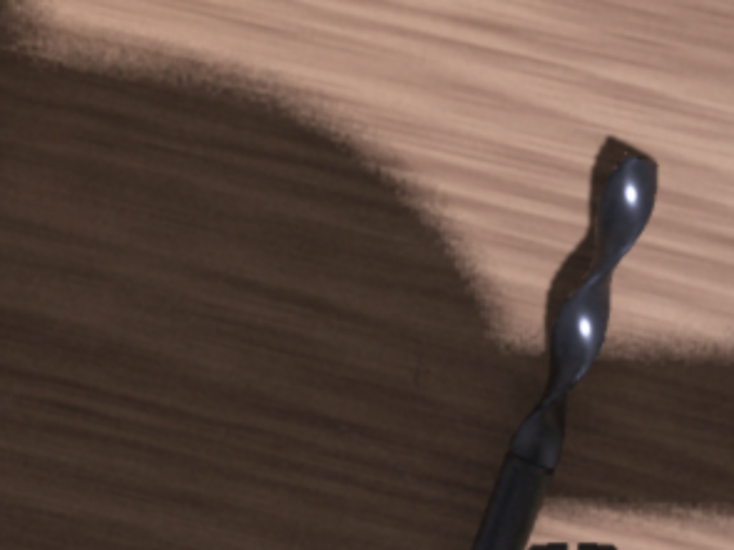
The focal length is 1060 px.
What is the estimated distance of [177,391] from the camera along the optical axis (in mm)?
146

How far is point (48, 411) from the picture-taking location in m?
0.151

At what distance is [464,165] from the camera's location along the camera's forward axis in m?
0.130

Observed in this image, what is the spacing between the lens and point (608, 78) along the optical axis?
12.4 cm

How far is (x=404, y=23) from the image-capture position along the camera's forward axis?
12.9 cm

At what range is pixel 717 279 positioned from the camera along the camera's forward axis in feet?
0.408
